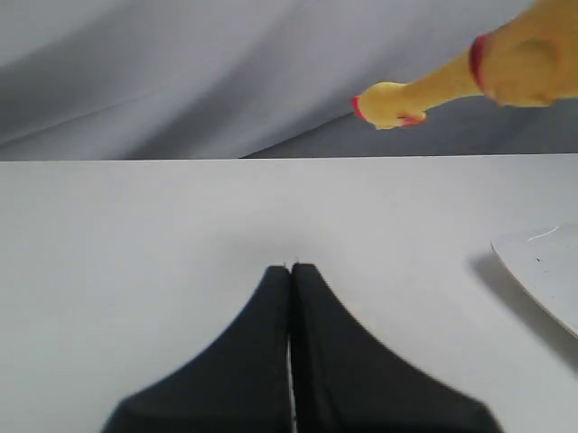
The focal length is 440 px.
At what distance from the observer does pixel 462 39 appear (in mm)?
811

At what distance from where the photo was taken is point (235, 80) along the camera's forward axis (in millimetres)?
779

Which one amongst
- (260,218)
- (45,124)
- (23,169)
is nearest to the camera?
(260,218)

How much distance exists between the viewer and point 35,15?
70.6 cm

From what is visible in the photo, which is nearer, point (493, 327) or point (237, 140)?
point (493, 327)

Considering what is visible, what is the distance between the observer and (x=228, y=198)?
0.546m

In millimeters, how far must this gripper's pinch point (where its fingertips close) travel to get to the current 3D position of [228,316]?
267

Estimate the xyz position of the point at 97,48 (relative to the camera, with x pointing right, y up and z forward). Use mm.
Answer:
(-308, 241, 729)

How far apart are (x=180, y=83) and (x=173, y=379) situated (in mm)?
755

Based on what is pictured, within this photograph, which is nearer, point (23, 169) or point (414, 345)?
point (414, 345)

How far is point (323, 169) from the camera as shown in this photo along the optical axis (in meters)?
0.619

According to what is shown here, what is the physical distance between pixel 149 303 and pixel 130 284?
0.033 m

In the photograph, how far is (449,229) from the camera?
1.610ft

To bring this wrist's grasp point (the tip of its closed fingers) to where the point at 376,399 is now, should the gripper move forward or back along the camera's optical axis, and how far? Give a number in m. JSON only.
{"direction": "back", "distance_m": 0.063}

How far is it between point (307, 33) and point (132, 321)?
573mm

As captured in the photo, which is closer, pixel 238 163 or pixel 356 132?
pixel 238 163

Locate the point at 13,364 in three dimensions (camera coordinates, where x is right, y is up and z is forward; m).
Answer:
(-0.200, -0.123, 0.327)

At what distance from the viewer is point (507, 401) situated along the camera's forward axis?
30.7 centimetres

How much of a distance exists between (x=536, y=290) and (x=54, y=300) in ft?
1.363

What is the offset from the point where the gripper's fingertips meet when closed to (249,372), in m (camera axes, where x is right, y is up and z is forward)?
(-0.007, 0.006, -0.054)

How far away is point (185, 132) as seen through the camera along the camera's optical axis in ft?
2.650

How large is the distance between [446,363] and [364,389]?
12.23 inches

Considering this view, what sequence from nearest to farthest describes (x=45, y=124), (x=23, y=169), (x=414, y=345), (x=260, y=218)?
(x=414, y=345) < (x=260, y=218) < (x=23, y=169) < (x=45, y=124)

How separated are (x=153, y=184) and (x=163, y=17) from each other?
310 millimetres

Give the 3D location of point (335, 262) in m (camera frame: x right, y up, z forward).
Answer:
(0.048, -0.065, 0.440)

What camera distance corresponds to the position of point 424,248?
46.0cm

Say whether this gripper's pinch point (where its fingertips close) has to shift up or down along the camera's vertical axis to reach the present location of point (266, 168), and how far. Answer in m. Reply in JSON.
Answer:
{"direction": "up", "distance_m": 0.072}
